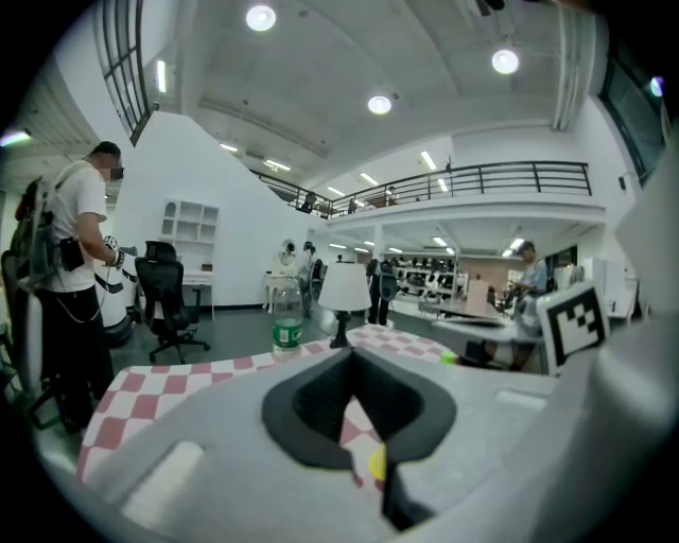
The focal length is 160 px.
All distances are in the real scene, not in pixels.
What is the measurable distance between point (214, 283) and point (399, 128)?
212.86 inches

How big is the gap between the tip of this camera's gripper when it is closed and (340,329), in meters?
0.541

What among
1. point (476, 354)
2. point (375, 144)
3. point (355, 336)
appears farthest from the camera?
point (375, 144)

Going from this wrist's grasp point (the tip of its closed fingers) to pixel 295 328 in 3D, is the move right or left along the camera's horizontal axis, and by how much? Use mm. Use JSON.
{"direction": "left", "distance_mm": 154}

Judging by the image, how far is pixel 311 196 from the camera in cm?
484.9

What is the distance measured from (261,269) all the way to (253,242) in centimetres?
54.1

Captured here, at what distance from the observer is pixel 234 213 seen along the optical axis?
2.307 metres

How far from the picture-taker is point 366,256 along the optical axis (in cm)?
794.6

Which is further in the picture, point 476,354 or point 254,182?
point 254,182

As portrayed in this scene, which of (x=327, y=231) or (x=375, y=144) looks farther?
(x=327, y=231)

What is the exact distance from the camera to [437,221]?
307.2 cm

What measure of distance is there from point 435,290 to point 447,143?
167.37 inches

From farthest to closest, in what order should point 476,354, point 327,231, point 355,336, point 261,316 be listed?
point 327,231 > point 261,316 > point 355,336 > point 476,354

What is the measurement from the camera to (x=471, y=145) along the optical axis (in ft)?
8.114

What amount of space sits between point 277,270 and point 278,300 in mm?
2816

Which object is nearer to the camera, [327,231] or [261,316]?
[261,316]

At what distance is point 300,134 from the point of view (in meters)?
4.272

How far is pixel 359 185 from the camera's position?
6791 millimetres

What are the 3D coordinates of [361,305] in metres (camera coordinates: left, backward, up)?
(-0.048, -0.547, -0.128)

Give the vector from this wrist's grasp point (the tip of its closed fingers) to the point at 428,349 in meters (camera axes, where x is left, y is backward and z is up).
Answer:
(-0.347, -0.508, -0.301)

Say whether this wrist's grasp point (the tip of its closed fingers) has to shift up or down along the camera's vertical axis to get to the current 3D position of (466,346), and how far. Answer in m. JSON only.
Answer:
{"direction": "down", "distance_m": 0.027}

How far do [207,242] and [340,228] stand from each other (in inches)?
143.08

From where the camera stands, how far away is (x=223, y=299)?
228.9cm

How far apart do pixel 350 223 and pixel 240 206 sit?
9.830ft

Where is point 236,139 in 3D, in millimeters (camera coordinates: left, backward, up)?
(3902, -3972, 4563)

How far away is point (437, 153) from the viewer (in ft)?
13.157

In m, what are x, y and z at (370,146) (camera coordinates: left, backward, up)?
(-0.689, -4.029, 3.643)
